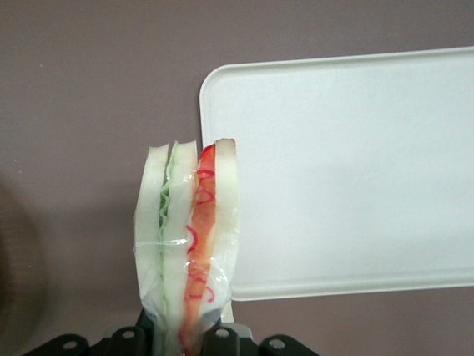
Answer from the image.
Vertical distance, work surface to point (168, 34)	0.0 cm
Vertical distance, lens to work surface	37.1 cm
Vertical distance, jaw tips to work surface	21.9 cm
